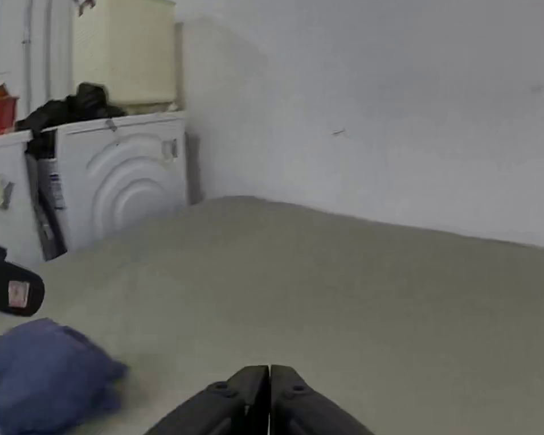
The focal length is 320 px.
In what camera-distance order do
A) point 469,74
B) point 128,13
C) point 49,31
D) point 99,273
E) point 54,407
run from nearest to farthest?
1. point 54,407
2. point 99,273
3. point 469,74
4. point 128,13
5. point 49,31

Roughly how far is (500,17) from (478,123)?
1.138ft

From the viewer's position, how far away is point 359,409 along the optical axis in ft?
1.066

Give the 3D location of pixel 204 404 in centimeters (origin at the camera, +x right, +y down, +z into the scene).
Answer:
(-1.8, 5.1, 7.7)

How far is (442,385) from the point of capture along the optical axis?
0.343 m

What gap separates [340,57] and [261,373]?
3.549 ft

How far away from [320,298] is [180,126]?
3.039 ft

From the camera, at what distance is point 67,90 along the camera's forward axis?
1.475m

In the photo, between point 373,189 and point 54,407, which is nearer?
point 54,407

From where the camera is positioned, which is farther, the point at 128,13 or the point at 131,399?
the point at 128,13

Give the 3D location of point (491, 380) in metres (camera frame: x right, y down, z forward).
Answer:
(0.296, 0.216, 0.332)

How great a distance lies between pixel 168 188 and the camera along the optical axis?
119.6 cm

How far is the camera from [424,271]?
0.647m

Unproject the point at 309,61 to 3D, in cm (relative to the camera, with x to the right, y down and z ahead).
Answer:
(13.1, -54.3, 103.7)

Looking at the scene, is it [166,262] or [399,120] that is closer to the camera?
[166,262]

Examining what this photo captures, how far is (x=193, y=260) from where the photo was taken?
709 millimetres

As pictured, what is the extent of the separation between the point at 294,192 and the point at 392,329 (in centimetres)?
79.2

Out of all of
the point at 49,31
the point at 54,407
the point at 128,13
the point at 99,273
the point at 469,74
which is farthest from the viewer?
the point at 49,31

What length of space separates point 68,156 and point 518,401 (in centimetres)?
111.7

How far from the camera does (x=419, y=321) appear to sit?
0.478 meters

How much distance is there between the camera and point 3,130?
25.75 inches

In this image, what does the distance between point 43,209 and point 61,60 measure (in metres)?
1.117

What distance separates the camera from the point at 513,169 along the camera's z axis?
0.794 metres
